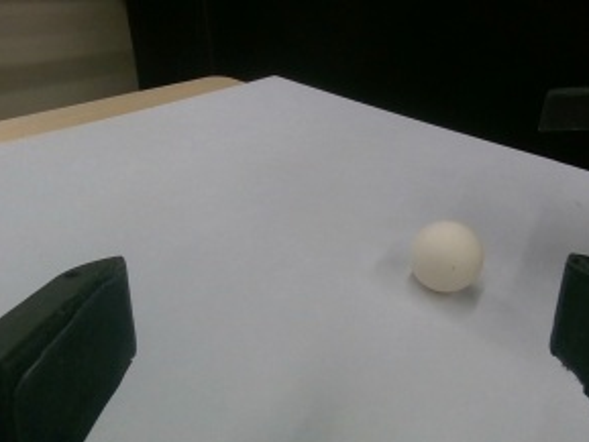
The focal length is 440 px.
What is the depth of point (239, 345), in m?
0.212
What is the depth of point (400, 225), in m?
0.317
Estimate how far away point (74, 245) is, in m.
0.259
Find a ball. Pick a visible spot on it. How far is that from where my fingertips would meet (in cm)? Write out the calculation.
Where the fingertips would meet: at (335, 274), depth ~ 11.4 cm
Ball: at (445, 253), depth ~ 23.5 cm
Ahead = object depth - fingertip depth = 23.5 - 11.4 = 12.1 cm
Right of the fingertips ~ 6.9 cm
Down from the fingertips ~ -0.3 cm
Distance = sqrt(ahead**2 + right**2 + down**2) = sqrt(12.1**2 + 6.9**2 + (-0.3)**2) = 13.9 cm
